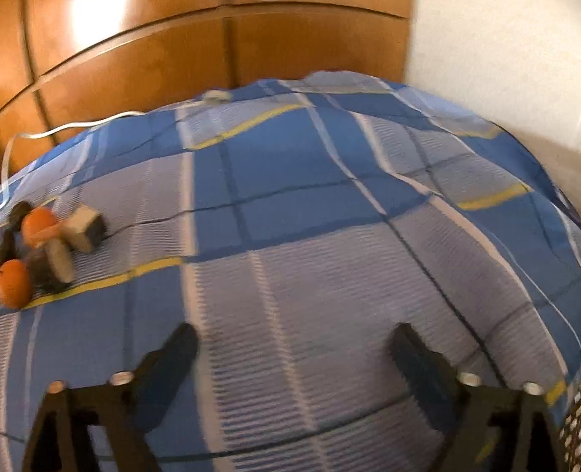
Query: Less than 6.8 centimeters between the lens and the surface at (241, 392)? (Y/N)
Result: N
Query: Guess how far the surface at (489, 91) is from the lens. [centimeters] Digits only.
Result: 30.1
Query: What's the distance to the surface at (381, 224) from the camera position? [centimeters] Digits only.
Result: 16.8
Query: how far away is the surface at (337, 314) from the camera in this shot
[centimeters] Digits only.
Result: 12.3
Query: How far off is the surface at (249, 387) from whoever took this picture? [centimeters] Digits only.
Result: 9.6
